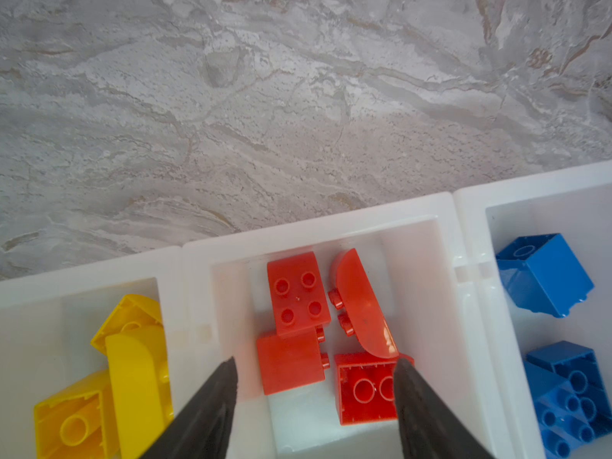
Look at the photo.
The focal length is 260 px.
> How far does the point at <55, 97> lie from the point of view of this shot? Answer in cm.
19.6 centimetres, roughly.
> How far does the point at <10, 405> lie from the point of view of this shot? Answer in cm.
13.3 centimetres, roughly.
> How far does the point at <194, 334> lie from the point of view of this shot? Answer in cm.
10.6 centimetres, roughly.
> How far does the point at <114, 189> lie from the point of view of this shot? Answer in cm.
19.0 centimetres, roughly.
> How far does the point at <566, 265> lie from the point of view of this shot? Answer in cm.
15.6 centimetres, roughly.
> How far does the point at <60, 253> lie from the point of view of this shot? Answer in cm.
18.4 centimetres, roughly.
